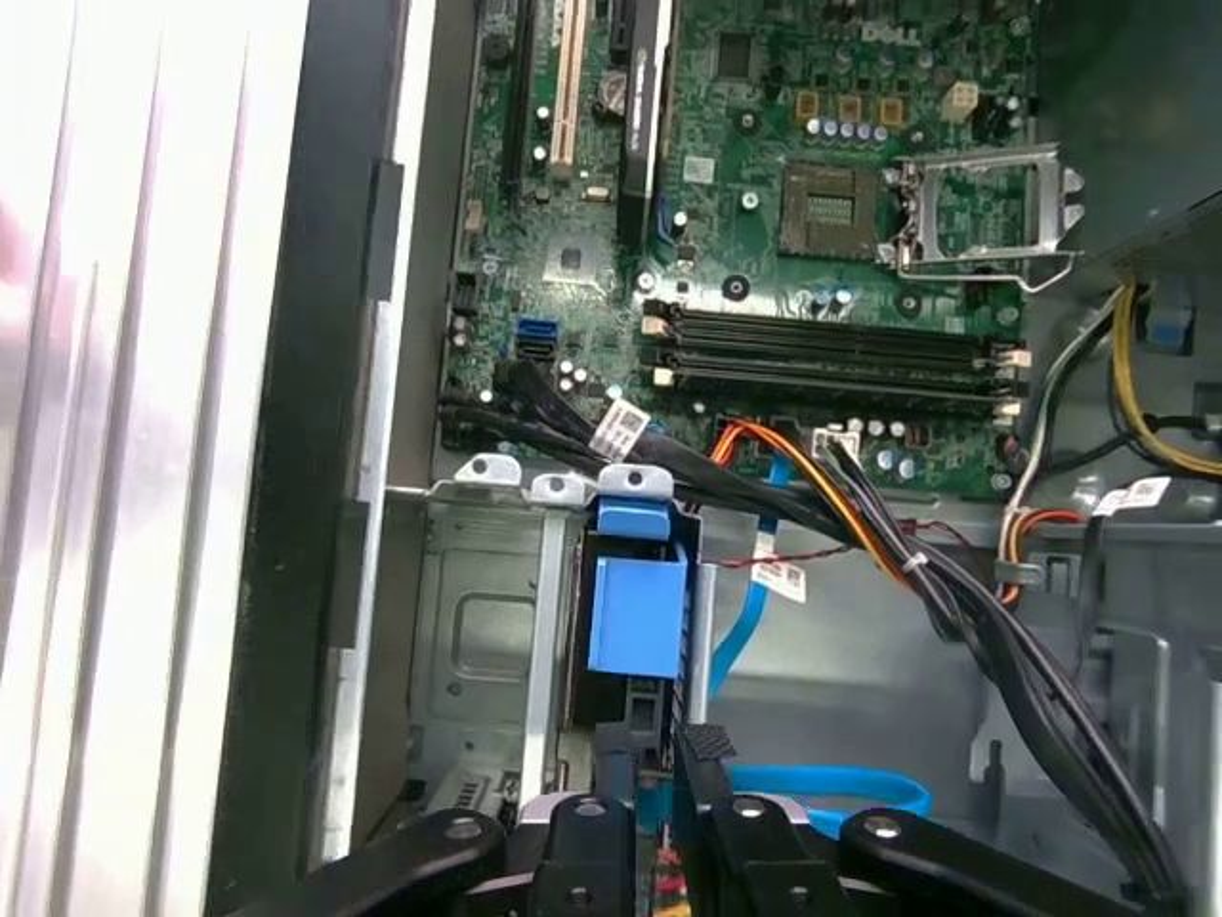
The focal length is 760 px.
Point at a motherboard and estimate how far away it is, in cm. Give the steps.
Pixel: (841, 193)
Edge pixels: (464, 187), (1027, 252)
Span in the image = √((1027 - 464)² + (252 - 187)²) = 567 px
Physical span ≈ 23.4 cm
Distance = focal length · physical span / span in the image = 760 · 23.4 / 567 = 31.4 cm
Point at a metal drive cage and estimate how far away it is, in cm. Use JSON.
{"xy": [480, 652], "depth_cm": 32.6}
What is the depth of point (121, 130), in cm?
34.5
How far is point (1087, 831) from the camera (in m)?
0.268
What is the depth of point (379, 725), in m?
0.264
